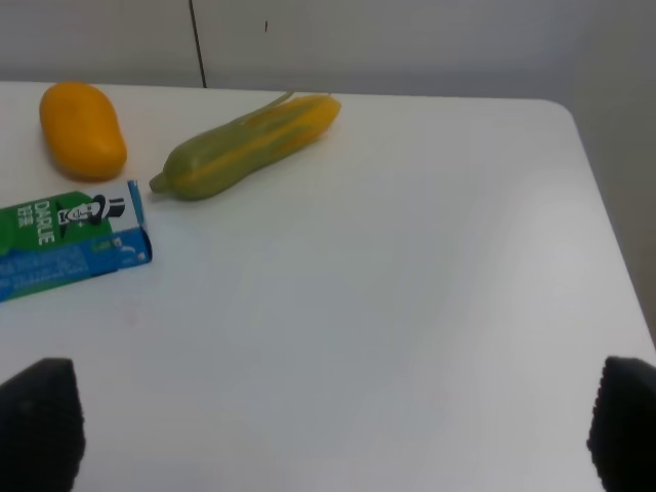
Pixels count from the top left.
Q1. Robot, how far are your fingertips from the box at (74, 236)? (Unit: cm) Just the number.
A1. 39.7

